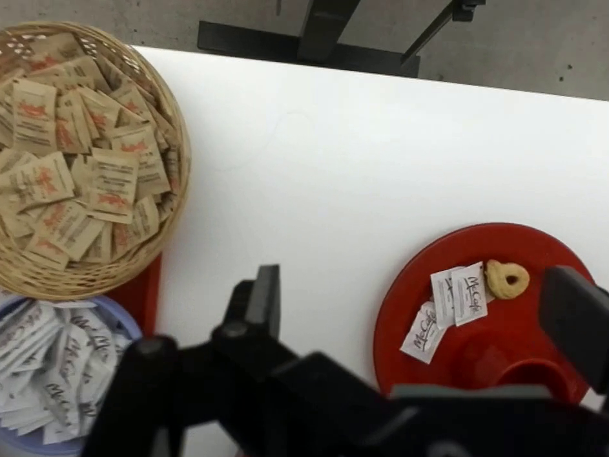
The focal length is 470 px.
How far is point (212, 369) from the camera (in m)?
0.111
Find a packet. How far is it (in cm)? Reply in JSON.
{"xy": [35, 95], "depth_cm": 41.8}
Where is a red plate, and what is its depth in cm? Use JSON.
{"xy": [496, 351], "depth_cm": 50.7}
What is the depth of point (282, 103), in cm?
49.5
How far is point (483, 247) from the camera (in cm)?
51.1
